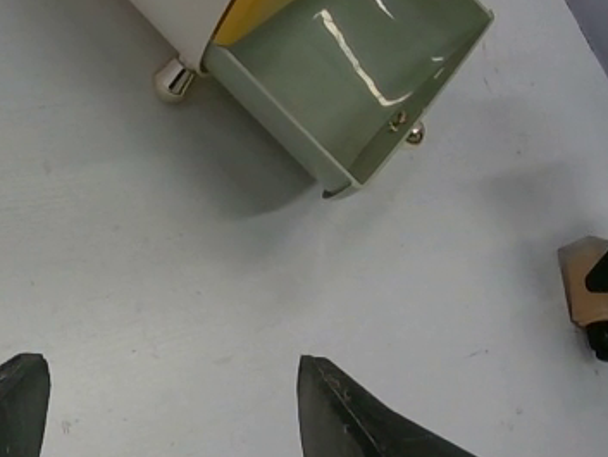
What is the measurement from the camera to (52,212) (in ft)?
1.229

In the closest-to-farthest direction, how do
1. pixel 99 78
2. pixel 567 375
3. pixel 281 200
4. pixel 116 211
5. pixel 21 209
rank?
pixel 21 209 → pixel 116 211 → pixel 99 78 → pixel 281 200 → pixel 567 375

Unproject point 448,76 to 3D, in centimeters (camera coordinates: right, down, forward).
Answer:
(9.2, -9.7, 47.1)

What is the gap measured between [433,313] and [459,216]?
0.306ft

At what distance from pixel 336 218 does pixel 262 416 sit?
0.158 metres

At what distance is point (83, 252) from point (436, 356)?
0.840 ft

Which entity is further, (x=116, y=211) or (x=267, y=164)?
(x=267, y=164)

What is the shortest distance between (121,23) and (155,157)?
102 millimetres

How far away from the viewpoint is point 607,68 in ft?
2.709

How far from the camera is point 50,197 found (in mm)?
378

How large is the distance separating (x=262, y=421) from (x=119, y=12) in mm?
287

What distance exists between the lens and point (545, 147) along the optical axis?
2.153ft

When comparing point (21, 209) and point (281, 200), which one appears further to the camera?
point (281, 200)

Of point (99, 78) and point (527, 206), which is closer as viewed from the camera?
point (99, 78)

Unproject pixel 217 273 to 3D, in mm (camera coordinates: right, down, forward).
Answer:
(-54, 28, 418)

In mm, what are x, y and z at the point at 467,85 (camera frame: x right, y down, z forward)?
(140, -123, 634)

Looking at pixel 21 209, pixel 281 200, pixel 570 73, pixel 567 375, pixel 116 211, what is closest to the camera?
pixel 21 209

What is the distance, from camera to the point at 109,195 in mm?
399

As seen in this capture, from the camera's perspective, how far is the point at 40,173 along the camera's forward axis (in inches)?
14.97

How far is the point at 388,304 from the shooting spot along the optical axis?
483 millimetres

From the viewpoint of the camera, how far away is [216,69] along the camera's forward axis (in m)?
0.383

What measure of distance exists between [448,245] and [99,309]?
0.283 m

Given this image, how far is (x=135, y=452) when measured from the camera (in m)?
0.345
